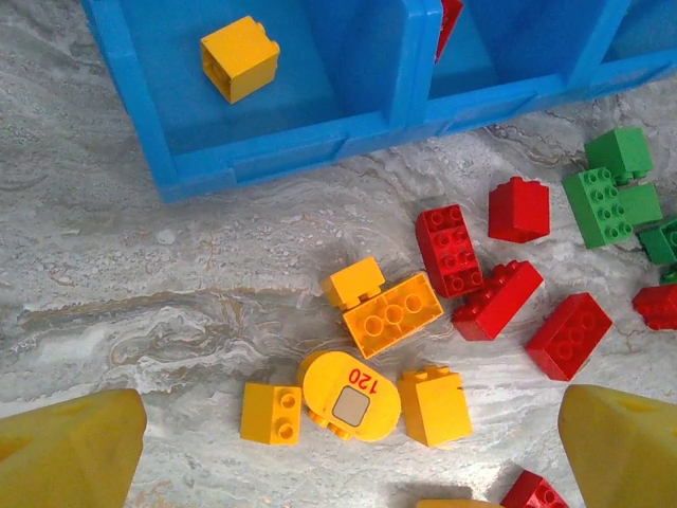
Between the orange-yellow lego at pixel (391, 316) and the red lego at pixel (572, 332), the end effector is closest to the orange-yellow lego.
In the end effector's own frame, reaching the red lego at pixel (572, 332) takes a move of 0.167 m right, 0.113 m down and 0.185 m forward.
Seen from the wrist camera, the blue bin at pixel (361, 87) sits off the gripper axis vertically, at 0.054 m up.
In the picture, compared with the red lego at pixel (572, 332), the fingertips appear lower.
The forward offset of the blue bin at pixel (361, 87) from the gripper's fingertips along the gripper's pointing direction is 0.223 m.
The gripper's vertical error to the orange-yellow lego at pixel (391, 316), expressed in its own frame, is 0.085 m down.
